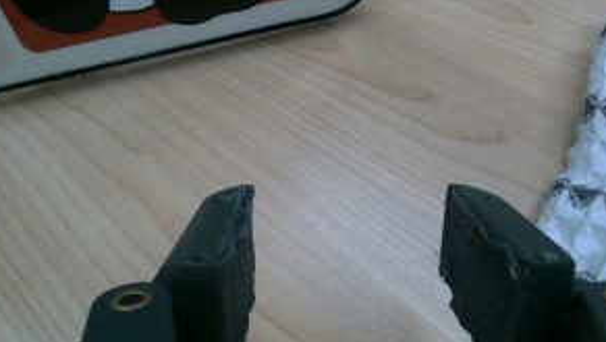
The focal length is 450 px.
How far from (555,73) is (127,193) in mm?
185

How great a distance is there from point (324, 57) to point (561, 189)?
0.11 metres

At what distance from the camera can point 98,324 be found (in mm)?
61

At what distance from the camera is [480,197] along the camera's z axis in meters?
0.09

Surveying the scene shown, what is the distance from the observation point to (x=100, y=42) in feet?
0.66

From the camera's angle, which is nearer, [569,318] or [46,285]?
[569,318]

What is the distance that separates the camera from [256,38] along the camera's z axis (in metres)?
0.22

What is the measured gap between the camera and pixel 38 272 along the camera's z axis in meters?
0.18

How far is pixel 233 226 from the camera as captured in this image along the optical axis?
8.0cm

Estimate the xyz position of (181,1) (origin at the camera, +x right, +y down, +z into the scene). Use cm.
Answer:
(-5.0, -7.0, 19.2)

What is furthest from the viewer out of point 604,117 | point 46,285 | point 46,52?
point 46,52

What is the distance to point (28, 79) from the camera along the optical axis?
0.21 meters

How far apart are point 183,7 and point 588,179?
17.0 centimetres

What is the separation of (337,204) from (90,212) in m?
0.10

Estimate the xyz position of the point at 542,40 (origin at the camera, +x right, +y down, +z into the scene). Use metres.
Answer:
(0.103, -0.056, 0.194)

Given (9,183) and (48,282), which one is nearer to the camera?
(48,282)

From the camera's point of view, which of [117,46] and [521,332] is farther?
[117,46]

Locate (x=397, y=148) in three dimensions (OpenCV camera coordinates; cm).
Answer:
(3.8, -0.9, 18.2)

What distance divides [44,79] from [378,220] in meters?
0.17

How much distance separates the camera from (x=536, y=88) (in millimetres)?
184

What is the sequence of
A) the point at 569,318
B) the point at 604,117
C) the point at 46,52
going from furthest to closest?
the point at 46,52 > the point at 604,117 > the point at 569,318

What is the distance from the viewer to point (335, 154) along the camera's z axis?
185mm

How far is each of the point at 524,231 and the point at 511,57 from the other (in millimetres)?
140
